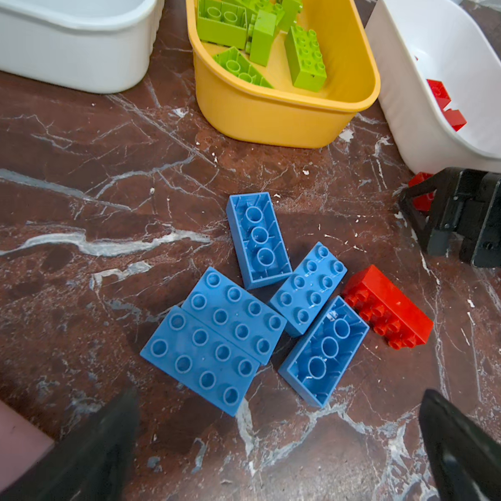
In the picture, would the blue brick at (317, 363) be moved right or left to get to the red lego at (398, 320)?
right
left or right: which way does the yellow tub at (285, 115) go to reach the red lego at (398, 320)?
right
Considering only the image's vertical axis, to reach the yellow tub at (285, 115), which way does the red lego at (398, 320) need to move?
up
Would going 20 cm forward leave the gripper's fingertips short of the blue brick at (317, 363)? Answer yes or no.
no
